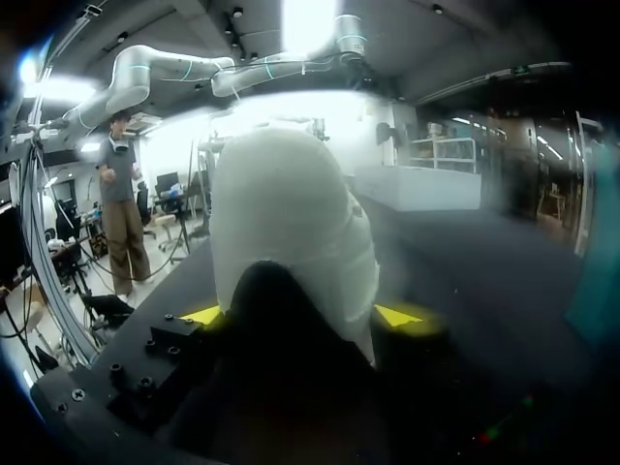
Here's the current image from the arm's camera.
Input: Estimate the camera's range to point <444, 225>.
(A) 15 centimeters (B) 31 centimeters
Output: B
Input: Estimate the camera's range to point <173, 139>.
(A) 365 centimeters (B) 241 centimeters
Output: A
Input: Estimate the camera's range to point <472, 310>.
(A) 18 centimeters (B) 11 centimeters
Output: B
